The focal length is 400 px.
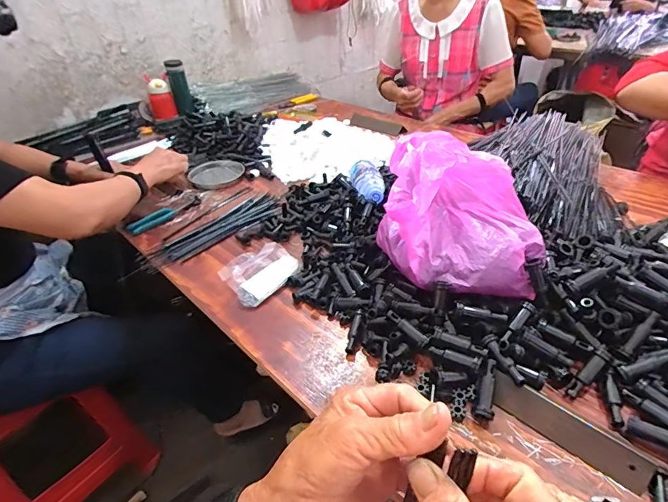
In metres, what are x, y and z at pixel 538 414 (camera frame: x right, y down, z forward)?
(0.228, 0.183, 0.442)

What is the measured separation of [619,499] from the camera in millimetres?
369

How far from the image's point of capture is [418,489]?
0.719 feet

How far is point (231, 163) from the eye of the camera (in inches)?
41.10

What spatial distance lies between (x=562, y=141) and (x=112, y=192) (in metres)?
0.955

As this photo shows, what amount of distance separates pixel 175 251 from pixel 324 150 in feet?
1.562

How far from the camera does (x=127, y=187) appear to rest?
785 mm

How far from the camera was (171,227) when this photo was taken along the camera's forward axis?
0.840 m

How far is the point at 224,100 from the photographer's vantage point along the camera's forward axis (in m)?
1.446

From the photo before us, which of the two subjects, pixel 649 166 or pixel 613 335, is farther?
pixel 649 166

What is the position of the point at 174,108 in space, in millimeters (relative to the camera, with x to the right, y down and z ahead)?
(-548, -488, 1388)

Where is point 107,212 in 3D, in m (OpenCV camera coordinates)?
(-0.412, -0.070, 0.737)

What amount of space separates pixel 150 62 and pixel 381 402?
151.7 cm

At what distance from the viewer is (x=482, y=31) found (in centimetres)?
129.4

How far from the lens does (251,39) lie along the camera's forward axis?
1525 mm

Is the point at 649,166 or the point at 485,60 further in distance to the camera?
the point at 485,60

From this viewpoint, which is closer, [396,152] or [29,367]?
[396,152]

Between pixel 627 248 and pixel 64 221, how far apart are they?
2.962 ft

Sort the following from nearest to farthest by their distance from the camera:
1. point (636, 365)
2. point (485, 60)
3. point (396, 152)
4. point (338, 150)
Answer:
point (636, 365), point (396, 152), point (338, 150), point (485, 60)

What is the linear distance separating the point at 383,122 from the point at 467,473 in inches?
45.62

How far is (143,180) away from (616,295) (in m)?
0.860

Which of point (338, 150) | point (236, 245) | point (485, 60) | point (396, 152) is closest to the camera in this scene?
point (396, 152)

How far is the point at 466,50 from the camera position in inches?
52.44
